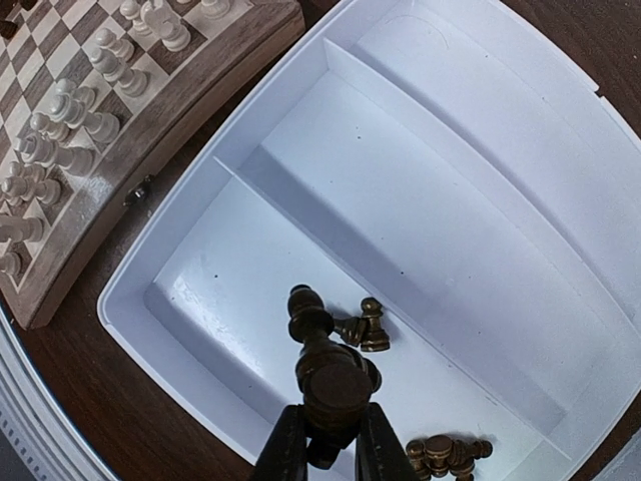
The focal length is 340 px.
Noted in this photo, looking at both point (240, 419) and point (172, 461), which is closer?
point (240, 419)

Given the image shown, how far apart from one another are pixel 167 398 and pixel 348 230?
0.16 m

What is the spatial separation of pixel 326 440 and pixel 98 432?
0.23 metres

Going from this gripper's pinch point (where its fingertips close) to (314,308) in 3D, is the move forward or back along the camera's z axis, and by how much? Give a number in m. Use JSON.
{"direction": "forward", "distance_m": 0.018}

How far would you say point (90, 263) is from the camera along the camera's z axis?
0.19 m

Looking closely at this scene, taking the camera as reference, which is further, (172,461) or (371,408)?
(172,461)

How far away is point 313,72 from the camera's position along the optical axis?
17.0 cm

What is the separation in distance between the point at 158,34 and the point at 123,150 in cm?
6.8

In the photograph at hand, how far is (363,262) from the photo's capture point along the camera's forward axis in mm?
175

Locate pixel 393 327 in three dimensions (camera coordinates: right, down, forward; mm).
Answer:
(35, 47, 173)

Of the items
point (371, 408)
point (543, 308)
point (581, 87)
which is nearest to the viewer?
point (371, 408)

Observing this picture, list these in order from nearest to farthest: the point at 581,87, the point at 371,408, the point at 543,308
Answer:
the point at 371,408 < the point at 581,87 < the point at 543,308

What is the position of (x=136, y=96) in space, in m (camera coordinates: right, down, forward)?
(-0.111, -0.082, 0.166)

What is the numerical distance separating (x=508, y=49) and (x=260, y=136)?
15.3cm

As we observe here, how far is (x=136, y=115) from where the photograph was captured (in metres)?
0.17

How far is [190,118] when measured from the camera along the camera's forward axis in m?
0.17

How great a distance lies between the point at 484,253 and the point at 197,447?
0.21 meters

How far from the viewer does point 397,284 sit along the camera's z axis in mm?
174

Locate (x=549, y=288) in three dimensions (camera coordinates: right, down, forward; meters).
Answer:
(0.130, 0.029, 0.167)

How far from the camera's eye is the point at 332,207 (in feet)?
0.58

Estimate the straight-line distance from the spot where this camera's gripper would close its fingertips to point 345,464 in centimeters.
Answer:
11.2

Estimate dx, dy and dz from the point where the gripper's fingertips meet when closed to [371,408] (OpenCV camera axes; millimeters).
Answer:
(11, -8, -7)

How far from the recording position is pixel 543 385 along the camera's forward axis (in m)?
0.17

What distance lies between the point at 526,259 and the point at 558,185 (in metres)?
0.05

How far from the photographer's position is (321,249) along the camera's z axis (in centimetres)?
16.2

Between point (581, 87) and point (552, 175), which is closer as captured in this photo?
point (581, 87)

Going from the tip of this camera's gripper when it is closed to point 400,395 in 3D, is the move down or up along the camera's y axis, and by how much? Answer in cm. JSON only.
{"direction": "down", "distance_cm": 3.3}
